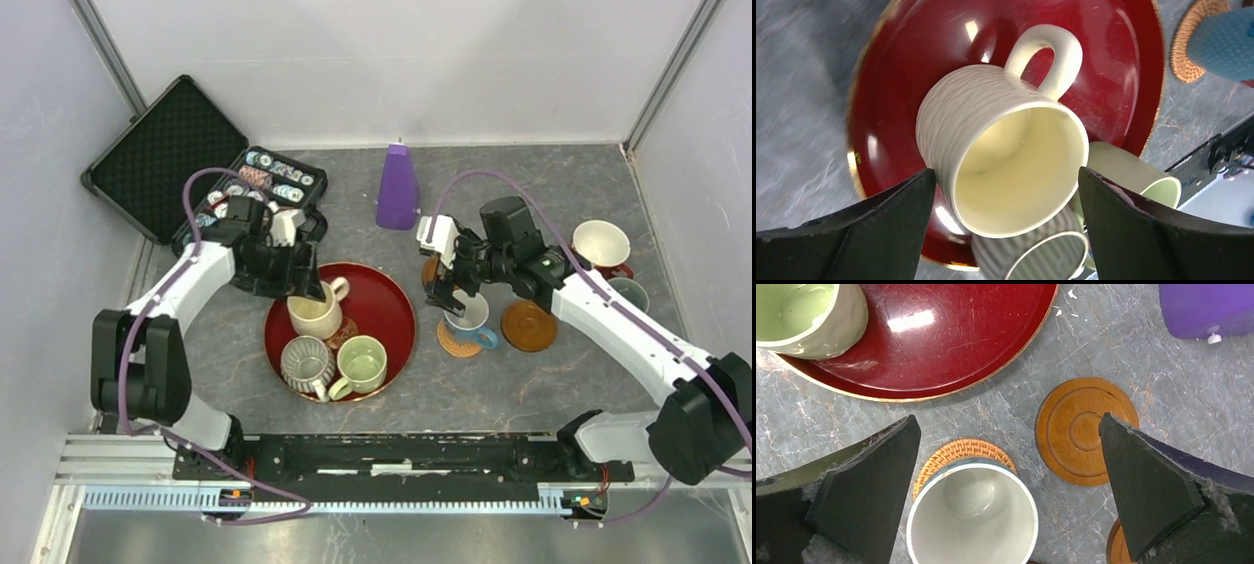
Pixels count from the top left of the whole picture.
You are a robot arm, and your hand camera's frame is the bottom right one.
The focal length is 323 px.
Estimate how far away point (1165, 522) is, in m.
0.087
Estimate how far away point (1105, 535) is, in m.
0.332
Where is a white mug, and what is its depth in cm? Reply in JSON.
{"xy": [970, 519], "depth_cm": 29.7}
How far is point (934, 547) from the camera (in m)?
0.205
